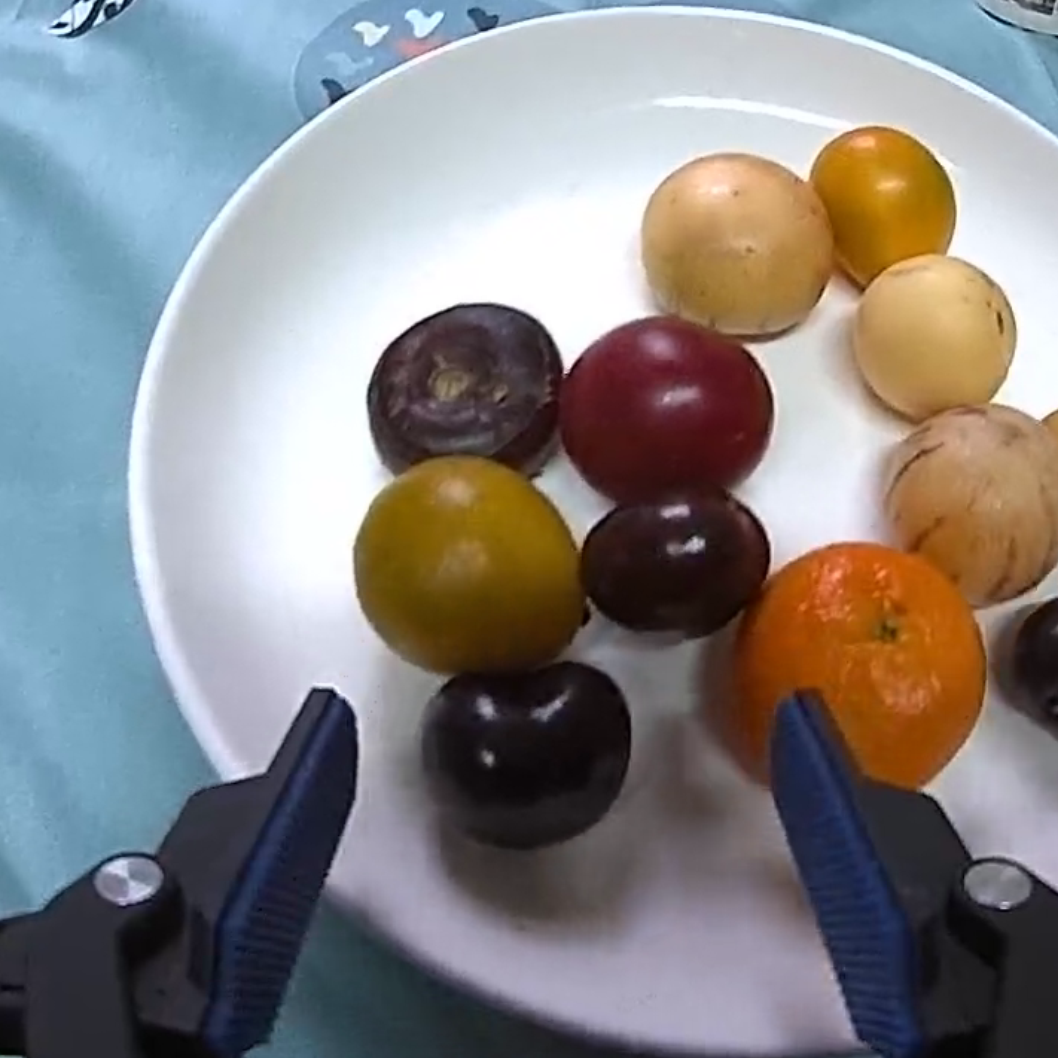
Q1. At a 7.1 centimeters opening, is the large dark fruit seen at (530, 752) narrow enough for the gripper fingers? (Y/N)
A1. Y

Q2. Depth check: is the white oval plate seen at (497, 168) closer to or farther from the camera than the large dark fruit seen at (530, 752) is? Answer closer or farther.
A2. farther

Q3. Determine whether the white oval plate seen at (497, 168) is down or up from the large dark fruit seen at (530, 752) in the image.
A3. up

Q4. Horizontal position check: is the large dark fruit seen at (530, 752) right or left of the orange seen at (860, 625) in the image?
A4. left

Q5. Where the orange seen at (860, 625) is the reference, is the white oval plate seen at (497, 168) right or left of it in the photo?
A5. left

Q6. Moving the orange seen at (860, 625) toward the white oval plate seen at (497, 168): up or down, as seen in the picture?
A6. up

